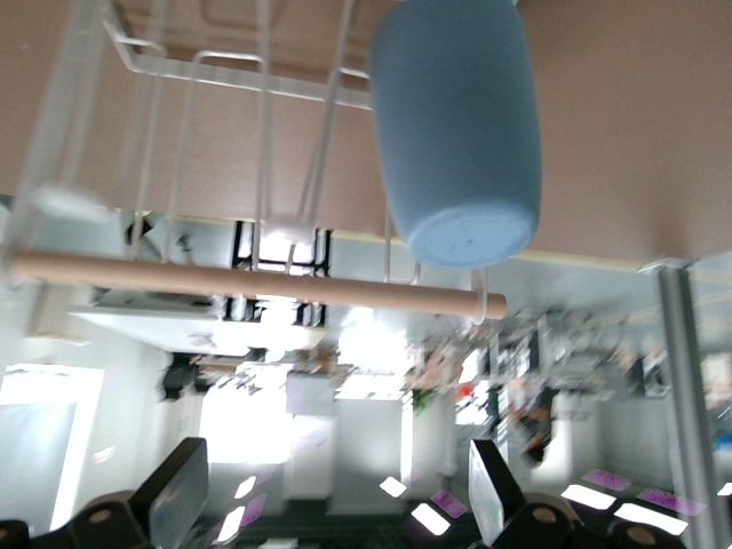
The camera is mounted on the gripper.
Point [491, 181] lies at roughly 6.1 inches from the camera.
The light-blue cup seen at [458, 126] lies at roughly 6.4 inches from the camera.
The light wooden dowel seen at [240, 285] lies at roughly 8.3 inches from the camera.
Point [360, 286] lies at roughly 8.8 inches from the camera.
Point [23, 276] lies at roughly 7.6 inches from the camera.
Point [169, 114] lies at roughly 14.4 inches from the camera.
